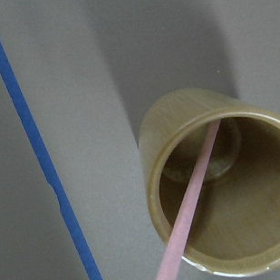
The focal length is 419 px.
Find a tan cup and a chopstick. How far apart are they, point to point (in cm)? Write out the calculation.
Tan cup: at (156, 138), depth ≈ 22.0 cm
Chopstick: at (190, 205), depth ≈ 21.3 cm
Offset across the image ≈ 3.7 cm
Depth offset = 22.0 - 21.3 = 0.7 cm
Straight-line distance = √(offset across the image² + depth offset²) = √(3.7² + 0.7²) = 3.8 cm
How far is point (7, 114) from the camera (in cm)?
33.0
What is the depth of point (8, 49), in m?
0.323
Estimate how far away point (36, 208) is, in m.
0.338
